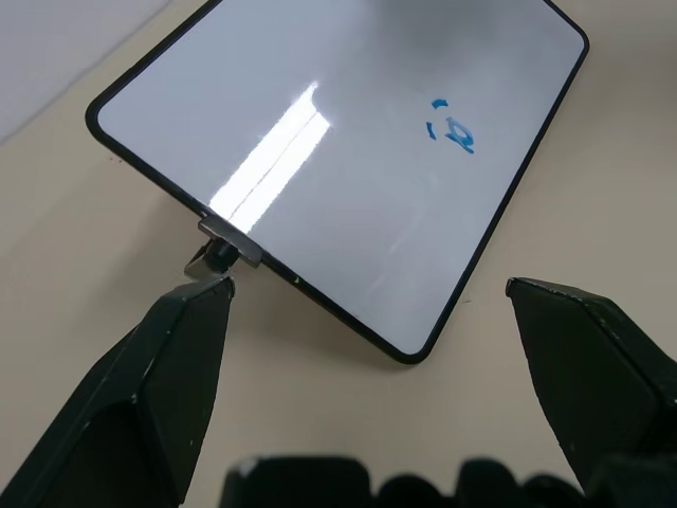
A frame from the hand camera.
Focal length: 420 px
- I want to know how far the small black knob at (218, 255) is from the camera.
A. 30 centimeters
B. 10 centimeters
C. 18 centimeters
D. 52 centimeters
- C
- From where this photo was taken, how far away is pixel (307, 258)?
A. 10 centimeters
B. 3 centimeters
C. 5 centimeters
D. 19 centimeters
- D
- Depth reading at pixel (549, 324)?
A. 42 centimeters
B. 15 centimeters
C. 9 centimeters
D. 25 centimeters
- C
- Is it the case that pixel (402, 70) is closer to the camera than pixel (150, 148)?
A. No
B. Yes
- A
